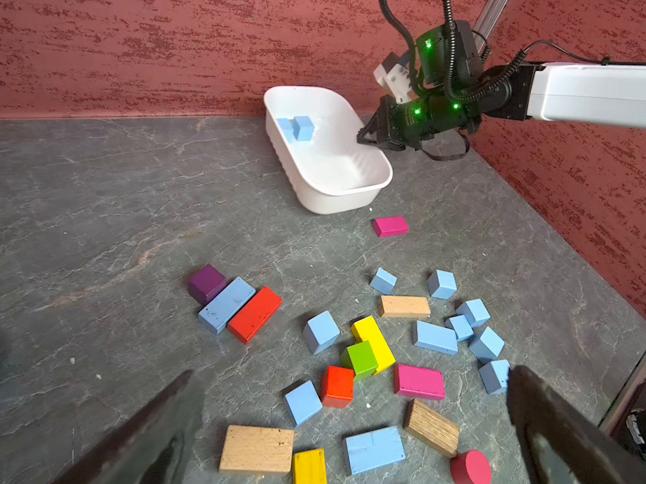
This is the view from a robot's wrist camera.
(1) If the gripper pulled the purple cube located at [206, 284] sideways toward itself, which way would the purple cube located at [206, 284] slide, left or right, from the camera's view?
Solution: right
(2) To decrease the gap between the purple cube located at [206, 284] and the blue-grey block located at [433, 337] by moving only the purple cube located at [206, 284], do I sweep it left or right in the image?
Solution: right
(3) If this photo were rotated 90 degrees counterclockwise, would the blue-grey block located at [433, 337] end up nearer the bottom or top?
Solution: top
